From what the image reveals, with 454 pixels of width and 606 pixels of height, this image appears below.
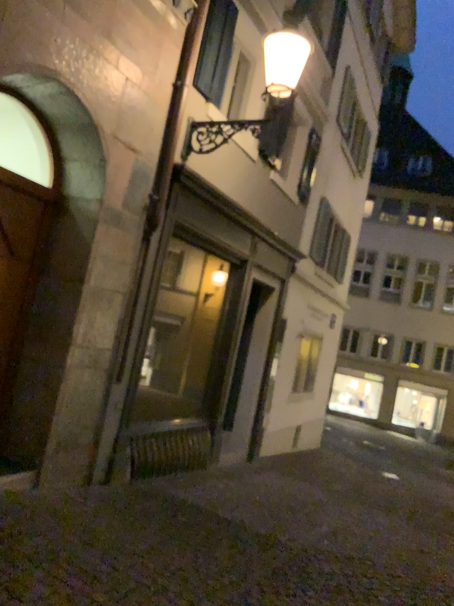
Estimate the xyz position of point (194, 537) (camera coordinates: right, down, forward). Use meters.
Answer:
(-0.25, 1.87, 3.95)

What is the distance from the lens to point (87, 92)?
3.96 m

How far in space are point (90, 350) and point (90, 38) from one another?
251 centimetres

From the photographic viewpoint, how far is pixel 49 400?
4.22 m

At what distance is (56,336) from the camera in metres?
4.28

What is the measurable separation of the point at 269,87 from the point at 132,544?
4.07 m

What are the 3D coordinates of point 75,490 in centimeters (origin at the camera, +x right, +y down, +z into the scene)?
(-125, 161, 423)

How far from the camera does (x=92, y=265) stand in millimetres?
4320

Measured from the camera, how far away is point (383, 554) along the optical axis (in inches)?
183

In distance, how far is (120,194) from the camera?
178 inches

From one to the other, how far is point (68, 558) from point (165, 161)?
3.45 meters

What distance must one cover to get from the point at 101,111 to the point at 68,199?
797mm

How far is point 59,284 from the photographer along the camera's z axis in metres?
4.35

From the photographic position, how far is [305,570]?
155 inches

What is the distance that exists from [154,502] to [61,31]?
3889mm

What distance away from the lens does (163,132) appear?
15.9 feet

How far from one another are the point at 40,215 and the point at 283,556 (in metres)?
3.47

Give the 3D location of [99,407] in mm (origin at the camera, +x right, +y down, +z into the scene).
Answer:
(-1161, 1012, 4652)
